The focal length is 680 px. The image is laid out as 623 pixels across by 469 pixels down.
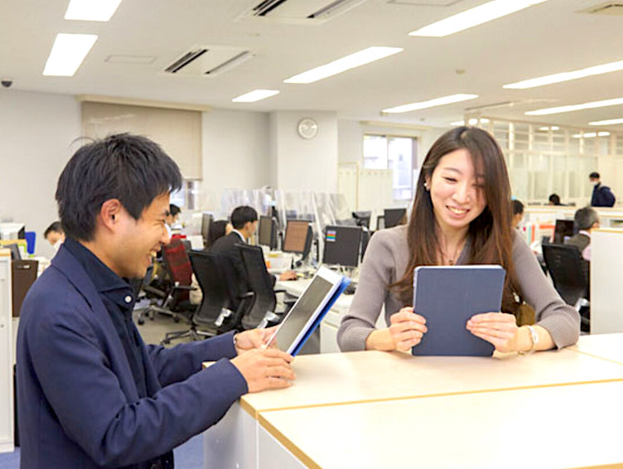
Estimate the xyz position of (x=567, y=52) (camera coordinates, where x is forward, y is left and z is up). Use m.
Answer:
(7.44, -2.78, 1.98)

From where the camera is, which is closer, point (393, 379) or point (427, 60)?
point (393, 379)

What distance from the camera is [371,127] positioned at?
1503 centimetres

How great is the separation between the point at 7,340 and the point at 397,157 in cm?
1282

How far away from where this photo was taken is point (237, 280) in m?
5.72

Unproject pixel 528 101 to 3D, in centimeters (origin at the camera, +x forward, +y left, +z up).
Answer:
(1124, -356, 218)

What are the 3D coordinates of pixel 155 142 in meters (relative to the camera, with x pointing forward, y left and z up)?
(1.51, 0.34, 0.20)

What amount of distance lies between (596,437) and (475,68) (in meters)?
7.81

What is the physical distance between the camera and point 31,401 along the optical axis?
1.28 meters

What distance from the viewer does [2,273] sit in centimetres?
379

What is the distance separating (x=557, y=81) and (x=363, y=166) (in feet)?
20.8

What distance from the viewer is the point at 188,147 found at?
40.4ft

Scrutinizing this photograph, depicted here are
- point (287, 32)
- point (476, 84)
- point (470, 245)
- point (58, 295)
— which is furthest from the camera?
point (476, 84)

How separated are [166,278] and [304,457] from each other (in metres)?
6.60

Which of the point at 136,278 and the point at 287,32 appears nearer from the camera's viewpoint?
the point at 136,278

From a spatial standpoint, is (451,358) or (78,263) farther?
(451,358)

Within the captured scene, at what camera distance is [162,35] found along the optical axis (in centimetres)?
680

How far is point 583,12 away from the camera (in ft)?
19.2

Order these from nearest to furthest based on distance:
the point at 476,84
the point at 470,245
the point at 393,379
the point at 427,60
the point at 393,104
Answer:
the point at 393,379 < the point at 470,245 < the point at 427,60 < the point at 476,84 < the point at 393,104

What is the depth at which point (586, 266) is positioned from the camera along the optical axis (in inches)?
204

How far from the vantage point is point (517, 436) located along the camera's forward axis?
1151mm

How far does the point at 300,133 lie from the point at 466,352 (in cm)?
1152

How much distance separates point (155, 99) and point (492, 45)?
6228 millimetres
